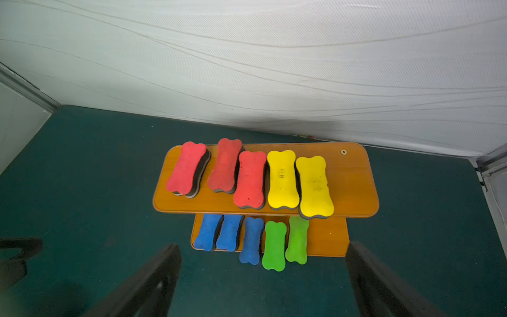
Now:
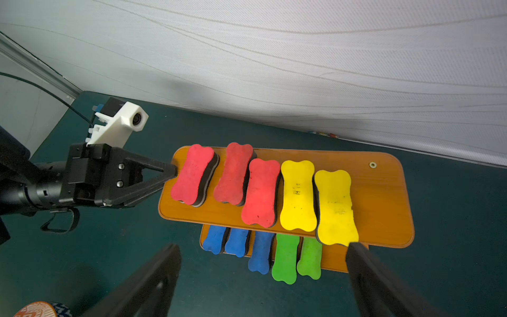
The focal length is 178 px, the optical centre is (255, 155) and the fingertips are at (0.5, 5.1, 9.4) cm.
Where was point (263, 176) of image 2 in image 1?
[251, 165]
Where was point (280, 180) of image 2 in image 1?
[267, 168]
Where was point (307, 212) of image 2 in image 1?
[291, 191]
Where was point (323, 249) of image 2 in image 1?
[308, 236]
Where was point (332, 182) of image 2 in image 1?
[310, 166]
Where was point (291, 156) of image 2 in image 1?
[275, 148]
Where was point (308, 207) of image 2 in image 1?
[291, 187]
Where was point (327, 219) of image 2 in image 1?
[308, 195]
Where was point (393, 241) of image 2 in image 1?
[362, 212]
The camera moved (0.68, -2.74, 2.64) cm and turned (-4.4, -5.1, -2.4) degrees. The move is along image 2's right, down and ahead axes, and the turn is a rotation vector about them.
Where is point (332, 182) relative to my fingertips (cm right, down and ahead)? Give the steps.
In image 1: (310, 166)
Lens distortion: small
Corrected for the turn = (310, 166) rotated by (4.4, 5.1, 2.4) degrees = (328, 155)
Disparity in y = 155 - 182 = -27 px
Pixels from centre = 155 - 155 = 0 px
Depth = (focal length × move down - pixels from centre × move ahead) / disparity = (178 × (-2.74) - 0 × 2.64) / (-27) = (-487.72 - 0) / (-27) = -487.72 / (-27) = 18.1 cm
Right of the camera ≈ 7.7 cm
Down from the camera ≈ 2.6 cm
From the fingertips = (right, down, depth) - fingertips = (7.7, 2.6, 18.1) - (0.5, 5.1, 9.4) = (7.2, -2.5, 8.7) cm
If I closed now, would that point be between the fingertips? no
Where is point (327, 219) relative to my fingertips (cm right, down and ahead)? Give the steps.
In image 1: (308, 195)
Lens distortion: small
Corrected for the turn = (308, 195) rotated by (4.4, 5.1, 2.4) degrees = (323, 184)
Disparity in y = 184 - 219 = -35 px
Pixels from centre = 184 - 155 = 29 px
Depth = (focal length × move down - pixels from centre × move ahead) / disparity = (178 × (-2.74) - 29 × 2.64) / (-35) = (-487.72 - 76.56) / (-35) = -564.28 / (-35) = 16.1 cm
Right of the camera ≈ 6.5 cm
Down from the camera ≈ 5.4 cm
From the fingertips = (right, down, depth) - fingertips = (6.5, 5.4, 16.1) - (0.5, 5.1, 9.4) = (6.0, 0.3, 6.7) cm
If I closed now, would that point be between the fingertips? no
